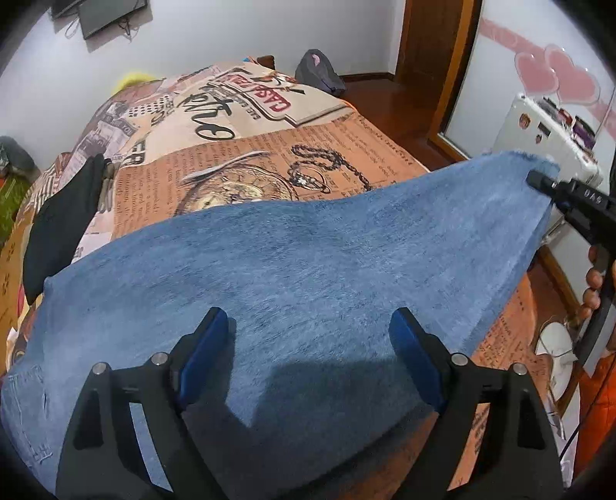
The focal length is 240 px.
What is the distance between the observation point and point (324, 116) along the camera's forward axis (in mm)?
355

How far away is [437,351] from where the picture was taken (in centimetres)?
7.2

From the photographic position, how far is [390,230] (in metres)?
0.18

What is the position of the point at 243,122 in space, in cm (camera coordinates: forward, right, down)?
(32.1, -10.3, -19.5)

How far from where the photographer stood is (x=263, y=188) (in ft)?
0.80

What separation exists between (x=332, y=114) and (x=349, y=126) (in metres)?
0.04

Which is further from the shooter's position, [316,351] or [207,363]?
[316,351]

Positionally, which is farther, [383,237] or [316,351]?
[383,237]

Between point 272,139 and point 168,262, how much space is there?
0.25 metres

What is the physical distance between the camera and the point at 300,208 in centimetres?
18.5

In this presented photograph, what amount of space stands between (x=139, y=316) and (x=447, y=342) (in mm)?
188

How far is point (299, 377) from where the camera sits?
10.1 cm

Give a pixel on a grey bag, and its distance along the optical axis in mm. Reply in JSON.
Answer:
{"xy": [318, 71], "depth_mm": 1210}

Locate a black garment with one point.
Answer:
(64, 223)

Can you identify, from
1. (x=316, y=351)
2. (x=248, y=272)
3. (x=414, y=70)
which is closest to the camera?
(x=316, y=351)

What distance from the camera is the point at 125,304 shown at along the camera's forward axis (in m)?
0.11

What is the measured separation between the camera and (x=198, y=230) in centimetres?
15.3

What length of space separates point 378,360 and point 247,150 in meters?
0.29

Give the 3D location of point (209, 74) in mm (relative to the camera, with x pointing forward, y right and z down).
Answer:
(451, -261, -451)
